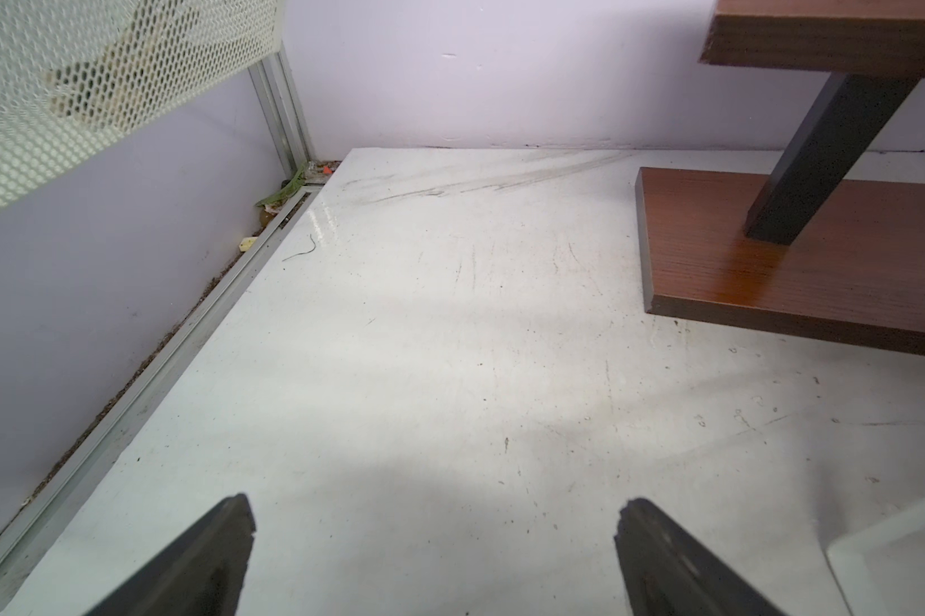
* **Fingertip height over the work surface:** 8.1 centimeters
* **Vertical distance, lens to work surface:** 18.4 centimeters
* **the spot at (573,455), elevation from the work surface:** 0.0 centimeters
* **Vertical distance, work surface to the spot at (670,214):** 1.7 centimeters
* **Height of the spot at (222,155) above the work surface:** 4.4 centimeters
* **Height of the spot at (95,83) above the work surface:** 15.0 centimeters
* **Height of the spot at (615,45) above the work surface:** 8.4 centimeters
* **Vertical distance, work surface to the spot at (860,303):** 1.6 centimeters
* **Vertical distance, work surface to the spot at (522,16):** 10.9 centimeters
